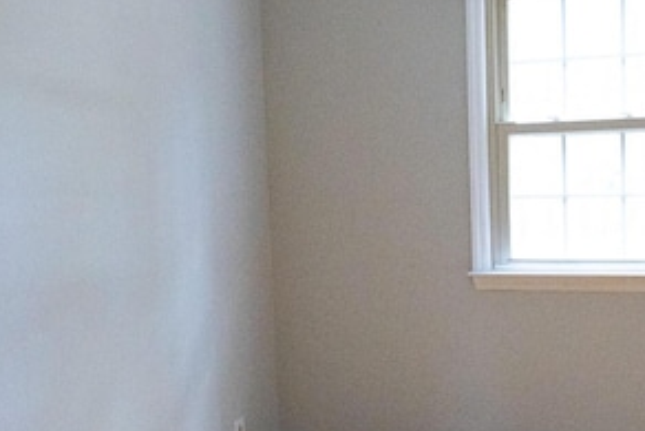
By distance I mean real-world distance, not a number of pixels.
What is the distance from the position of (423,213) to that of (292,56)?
867mm

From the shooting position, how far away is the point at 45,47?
2.62 m

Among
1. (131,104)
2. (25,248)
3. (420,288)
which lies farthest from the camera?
(420,288)

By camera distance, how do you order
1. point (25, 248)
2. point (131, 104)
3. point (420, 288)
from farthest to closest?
point (420, 288) > point (131, 104) > point (25, 248)

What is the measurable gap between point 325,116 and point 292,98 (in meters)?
0.17

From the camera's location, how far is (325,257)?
3735 mm

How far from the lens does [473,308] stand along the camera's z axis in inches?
138

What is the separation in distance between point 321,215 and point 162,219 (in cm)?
82

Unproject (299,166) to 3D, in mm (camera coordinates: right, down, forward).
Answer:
(-95, -204, 3762)

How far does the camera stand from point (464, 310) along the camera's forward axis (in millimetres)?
3508

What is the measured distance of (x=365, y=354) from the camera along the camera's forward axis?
12.1 ft

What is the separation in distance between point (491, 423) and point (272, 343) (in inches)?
39.5

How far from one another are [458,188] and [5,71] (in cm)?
175

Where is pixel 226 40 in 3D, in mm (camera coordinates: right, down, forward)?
(-375, -688, 3542)

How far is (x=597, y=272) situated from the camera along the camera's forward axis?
3269 millimetres

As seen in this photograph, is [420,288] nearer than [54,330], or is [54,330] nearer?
[54,330]

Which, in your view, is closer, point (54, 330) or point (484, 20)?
point (54, 330)

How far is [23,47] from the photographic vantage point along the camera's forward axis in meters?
2.53

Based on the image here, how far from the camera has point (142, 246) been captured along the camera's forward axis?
9.95 ft

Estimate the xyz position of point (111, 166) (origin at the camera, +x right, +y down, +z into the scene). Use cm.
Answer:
(-67, -15, 288)

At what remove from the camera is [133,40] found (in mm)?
2997

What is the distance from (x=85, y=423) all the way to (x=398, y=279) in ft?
4.65

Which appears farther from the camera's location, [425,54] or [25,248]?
[425,54]
